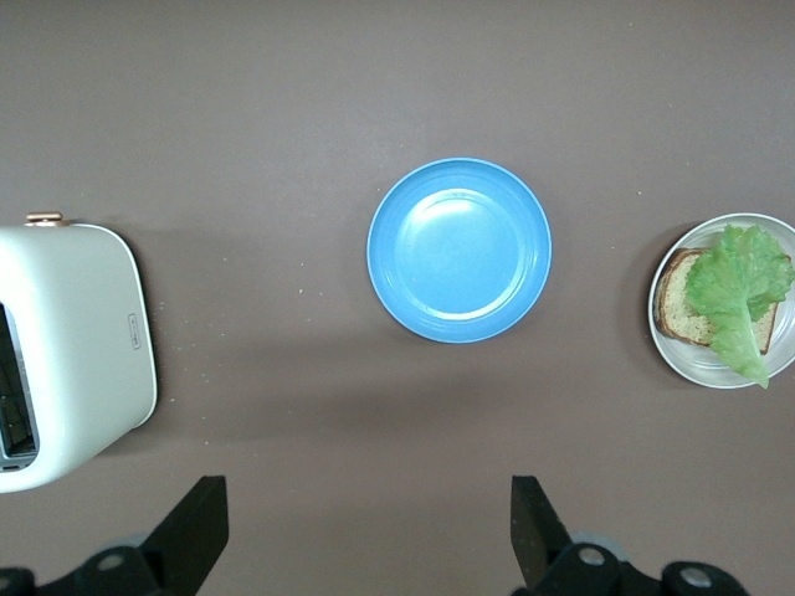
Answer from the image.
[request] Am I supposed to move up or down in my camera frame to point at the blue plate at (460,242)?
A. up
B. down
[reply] A
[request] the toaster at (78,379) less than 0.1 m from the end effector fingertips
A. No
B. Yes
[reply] A
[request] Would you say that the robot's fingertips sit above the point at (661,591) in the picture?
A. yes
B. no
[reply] A
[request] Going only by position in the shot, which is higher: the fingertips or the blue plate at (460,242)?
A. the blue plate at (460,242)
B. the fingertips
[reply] A
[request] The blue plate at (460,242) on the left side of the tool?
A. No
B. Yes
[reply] A
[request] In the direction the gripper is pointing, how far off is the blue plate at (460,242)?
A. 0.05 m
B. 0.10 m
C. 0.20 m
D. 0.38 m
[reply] D
